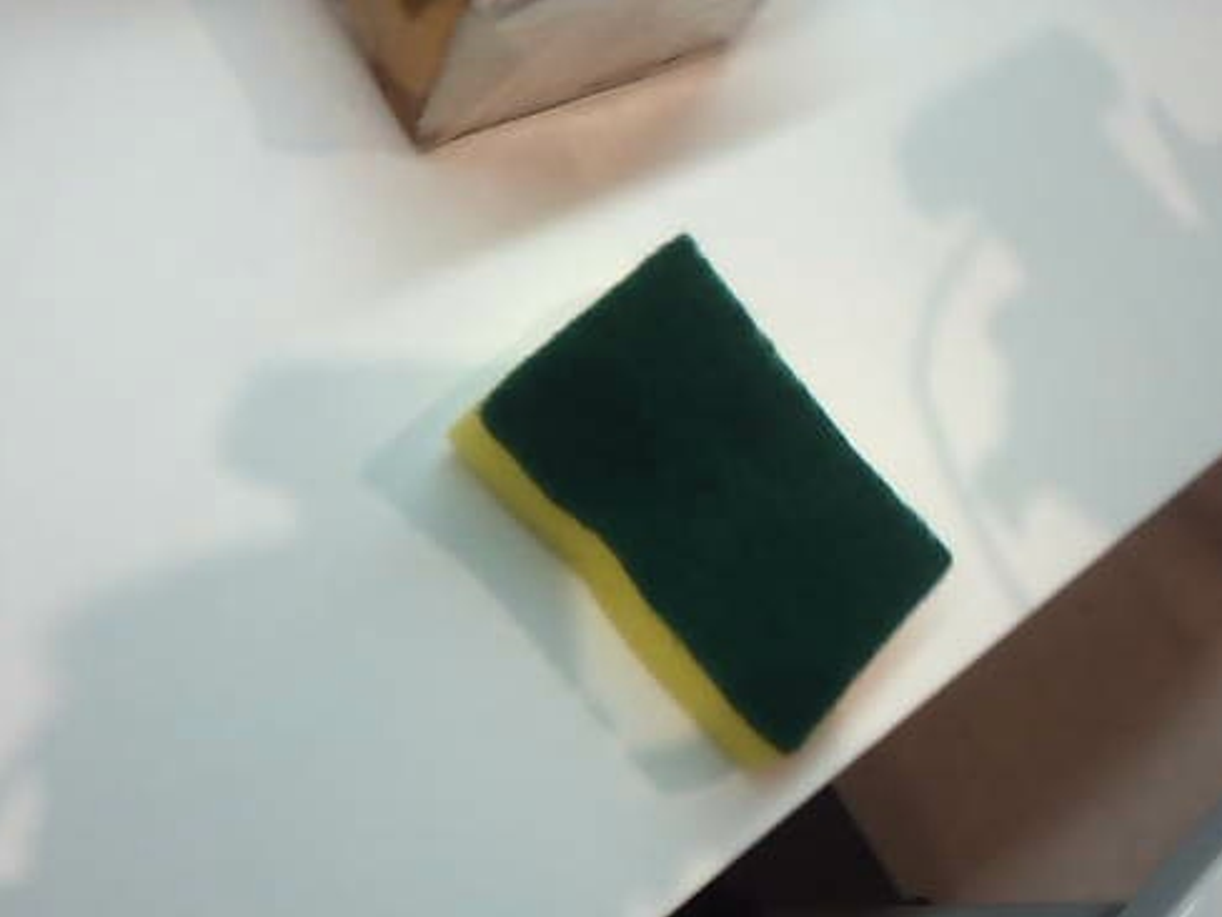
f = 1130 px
<question>What is the length of the sponge at its widest or tallest, whichever is longer?</question>
<answer>10.1 centimeters</answer>
<question>Judging by the image, how wide do you think the sponge is?</question>
<answer>7.1 centimeters</answer>
<question>Find the distance between the sponge and the camera.</question>
<answer>25.4 centimeters</answer>
